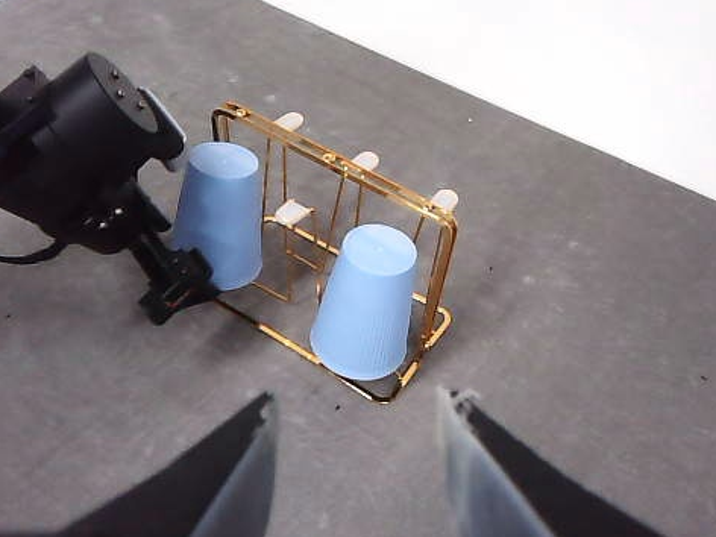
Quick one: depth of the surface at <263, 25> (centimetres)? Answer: Around 98.9 centimetres.
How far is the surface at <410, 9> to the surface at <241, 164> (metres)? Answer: Approximately 0.482 metres.
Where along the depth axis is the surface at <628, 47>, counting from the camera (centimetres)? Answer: It's about 77.9 centimetres away.
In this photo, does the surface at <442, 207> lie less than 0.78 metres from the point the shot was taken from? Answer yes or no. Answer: yes
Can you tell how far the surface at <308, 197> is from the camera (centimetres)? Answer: Depth: 74.6 centimetres.
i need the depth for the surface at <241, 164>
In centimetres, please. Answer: The surface at <241, 164> sits about 53.8 centimetres away.
